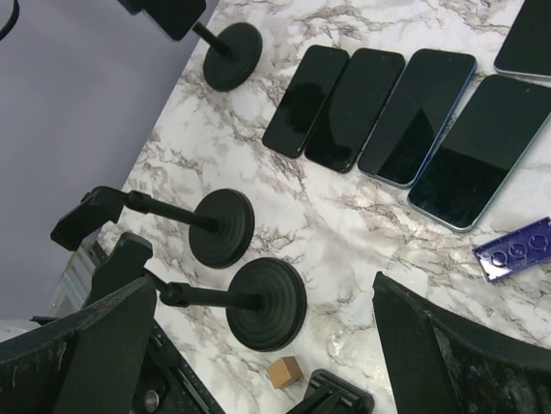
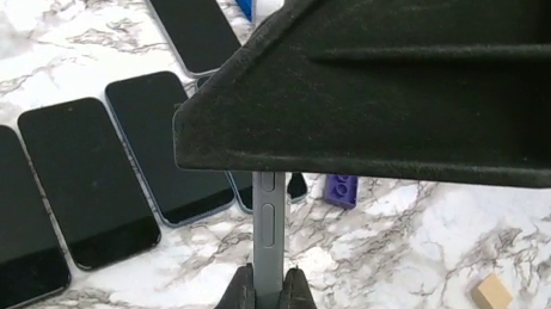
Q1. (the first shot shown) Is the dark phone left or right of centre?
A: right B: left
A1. A

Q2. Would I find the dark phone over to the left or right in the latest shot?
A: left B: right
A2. A

